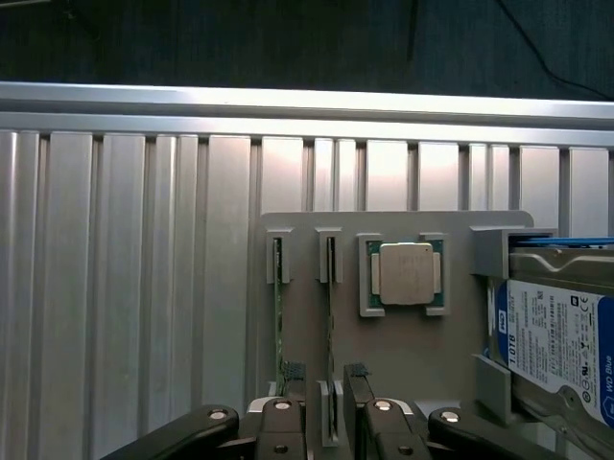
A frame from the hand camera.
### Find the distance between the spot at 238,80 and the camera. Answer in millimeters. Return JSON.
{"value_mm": 1129}

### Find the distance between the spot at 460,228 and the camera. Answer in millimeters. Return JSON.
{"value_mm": 282}

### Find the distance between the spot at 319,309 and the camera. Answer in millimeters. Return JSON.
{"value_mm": 276}

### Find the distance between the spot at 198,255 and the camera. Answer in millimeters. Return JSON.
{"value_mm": 282}

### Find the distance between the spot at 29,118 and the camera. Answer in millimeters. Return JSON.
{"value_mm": 281}

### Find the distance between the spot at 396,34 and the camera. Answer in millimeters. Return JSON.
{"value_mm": 1163}

